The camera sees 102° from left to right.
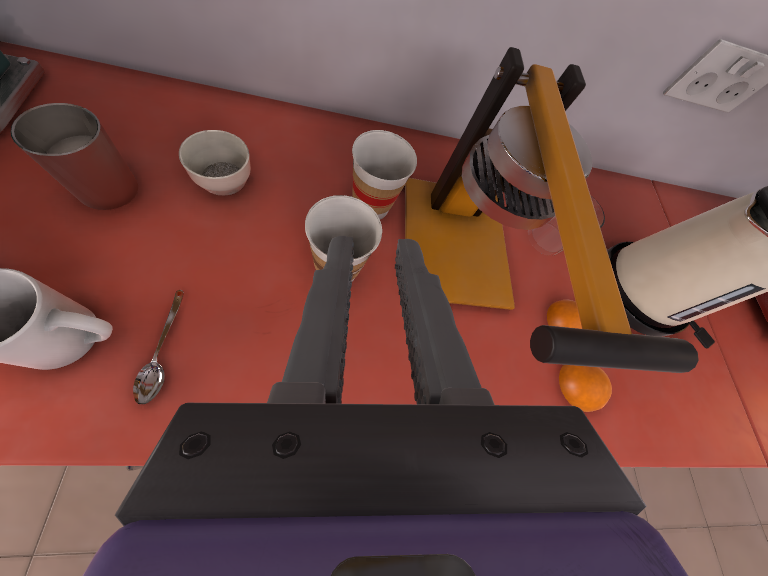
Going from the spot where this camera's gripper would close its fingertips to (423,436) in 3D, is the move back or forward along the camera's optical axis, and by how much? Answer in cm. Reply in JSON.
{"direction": "back", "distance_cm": 11.0}

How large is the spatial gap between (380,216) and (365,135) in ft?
0.40

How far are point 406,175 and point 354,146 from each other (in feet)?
0.28

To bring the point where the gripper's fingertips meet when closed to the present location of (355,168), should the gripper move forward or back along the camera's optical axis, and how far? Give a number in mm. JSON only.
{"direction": "forward", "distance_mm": 263}

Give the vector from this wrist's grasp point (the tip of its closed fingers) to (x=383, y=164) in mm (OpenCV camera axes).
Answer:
(4, -173, 322)

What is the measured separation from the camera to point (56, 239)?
399 millimetres

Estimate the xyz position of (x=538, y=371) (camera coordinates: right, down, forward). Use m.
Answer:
(0.233, 0.126, 0.475)

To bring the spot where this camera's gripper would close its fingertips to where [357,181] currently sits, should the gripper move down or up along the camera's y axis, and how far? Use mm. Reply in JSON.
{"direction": "up", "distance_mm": 131}

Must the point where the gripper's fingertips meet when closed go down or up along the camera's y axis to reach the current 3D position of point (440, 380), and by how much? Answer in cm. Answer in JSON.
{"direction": "down", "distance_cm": 4.3}

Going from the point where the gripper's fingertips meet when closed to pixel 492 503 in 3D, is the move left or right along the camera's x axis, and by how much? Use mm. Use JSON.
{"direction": "right", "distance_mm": 22}

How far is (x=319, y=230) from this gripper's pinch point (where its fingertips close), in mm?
265

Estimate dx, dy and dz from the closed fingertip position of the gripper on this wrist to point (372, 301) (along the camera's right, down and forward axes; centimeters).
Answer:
(-1.2, 3.9, 29.3)

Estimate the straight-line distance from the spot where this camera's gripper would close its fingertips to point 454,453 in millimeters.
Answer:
123

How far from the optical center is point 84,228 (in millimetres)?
412

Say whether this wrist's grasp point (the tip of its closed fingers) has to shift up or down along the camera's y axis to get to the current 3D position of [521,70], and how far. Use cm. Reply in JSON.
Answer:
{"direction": "up", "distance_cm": 20.7}

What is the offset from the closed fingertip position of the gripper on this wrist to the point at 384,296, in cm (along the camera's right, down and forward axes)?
(0.6, 3.2, 30.1)

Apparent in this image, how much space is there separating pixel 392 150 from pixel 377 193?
0.258 ft

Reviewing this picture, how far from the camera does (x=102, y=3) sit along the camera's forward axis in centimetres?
45.1

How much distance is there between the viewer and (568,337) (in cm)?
20.8

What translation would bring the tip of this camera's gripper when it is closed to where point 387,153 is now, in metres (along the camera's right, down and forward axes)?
(0.010, -0.183, 0.304)
